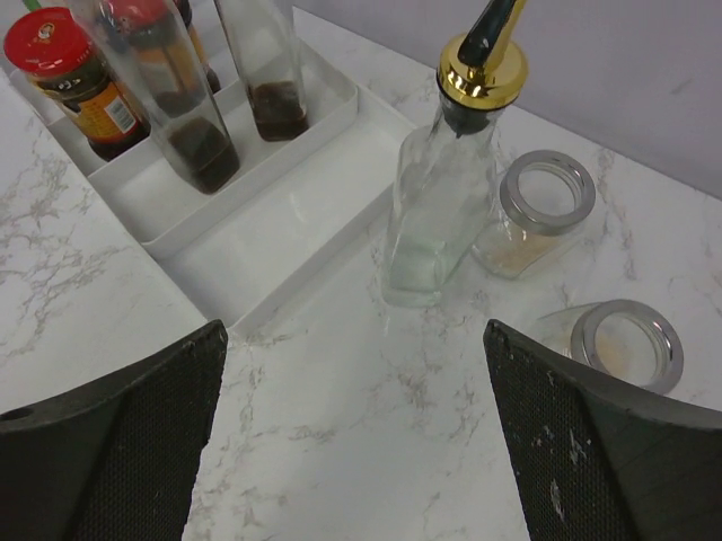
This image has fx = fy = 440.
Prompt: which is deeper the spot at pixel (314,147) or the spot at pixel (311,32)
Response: spot at pixel (311,32)

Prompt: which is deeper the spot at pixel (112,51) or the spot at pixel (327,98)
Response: spot at pixel (327,98)

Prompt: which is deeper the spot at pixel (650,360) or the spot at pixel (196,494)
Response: spot at pixel (196,494)

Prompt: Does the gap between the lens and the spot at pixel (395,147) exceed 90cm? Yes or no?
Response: No

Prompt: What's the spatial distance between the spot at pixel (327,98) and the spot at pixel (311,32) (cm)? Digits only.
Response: 10.9

